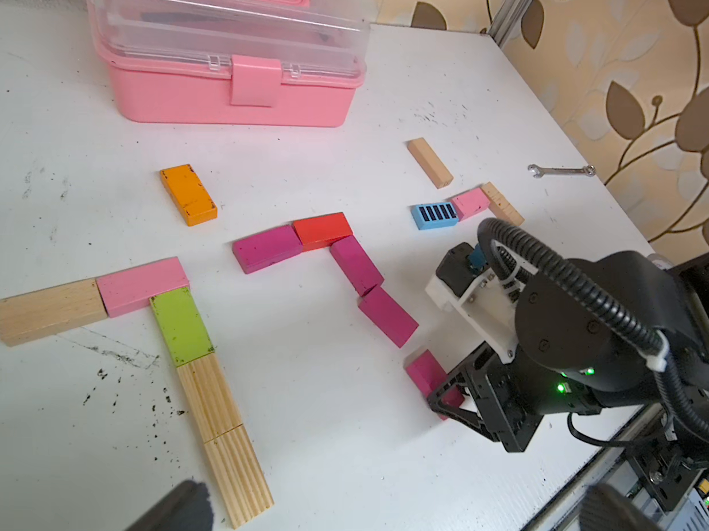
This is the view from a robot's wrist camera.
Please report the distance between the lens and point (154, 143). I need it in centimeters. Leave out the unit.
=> 42.2
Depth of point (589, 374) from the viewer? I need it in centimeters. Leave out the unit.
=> 17.2
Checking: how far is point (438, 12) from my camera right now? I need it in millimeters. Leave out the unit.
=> 765
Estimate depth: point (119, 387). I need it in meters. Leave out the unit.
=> 0.302
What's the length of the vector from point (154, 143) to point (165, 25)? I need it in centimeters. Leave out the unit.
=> 10.5
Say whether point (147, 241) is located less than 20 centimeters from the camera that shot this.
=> No.
